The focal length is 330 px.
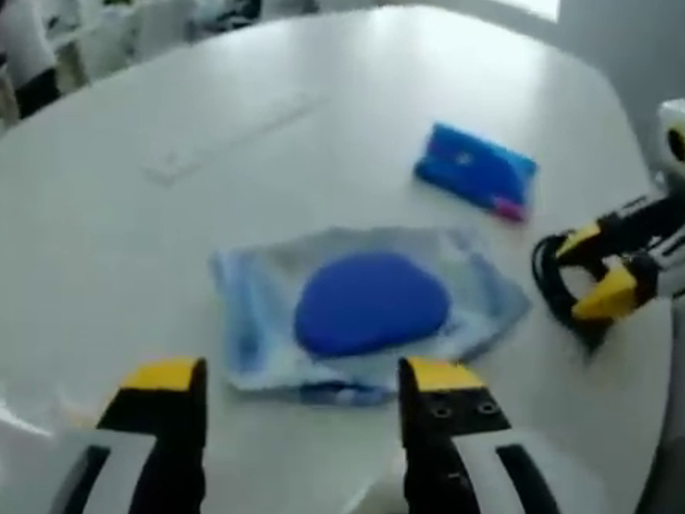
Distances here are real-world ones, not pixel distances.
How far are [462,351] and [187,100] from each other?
51.9 centimetres

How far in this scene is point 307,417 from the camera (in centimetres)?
18.1

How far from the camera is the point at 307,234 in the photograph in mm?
275

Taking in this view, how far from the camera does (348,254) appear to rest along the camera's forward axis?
245 millimetres

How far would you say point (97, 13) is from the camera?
2.565 m

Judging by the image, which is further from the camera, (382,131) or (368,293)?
(382,131)

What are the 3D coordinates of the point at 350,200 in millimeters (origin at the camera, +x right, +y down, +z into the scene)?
(8, -53, 306)

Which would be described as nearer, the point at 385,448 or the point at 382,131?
the point at 385,448

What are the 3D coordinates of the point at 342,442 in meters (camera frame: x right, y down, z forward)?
(0.003, 0.110, 0.173)

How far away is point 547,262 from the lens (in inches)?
10.43

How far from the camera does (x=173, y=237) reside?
0.261 m

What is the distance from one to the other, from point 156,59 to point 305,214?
0.733m

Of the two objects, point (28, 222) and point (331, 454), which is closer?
point (331, 454)

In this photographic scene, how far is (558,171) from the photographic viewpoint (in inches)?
14.82

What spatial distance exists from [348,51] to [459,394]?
0.746 m

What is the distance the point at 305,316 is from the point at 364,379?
56 millimetres

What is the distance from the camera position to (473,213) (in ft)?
1.009

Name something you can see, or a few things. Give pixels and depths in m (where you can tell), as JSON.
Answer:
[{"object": "flush white strip", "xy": [231, 137], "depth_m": 0.370}, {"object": "white table", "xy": [85, 233], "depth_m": 0.253}, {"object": "blue tissue pack", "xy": [477, 170], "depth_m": 0.326}, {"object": "clear printed plastic bag", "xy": [256, 311]}]
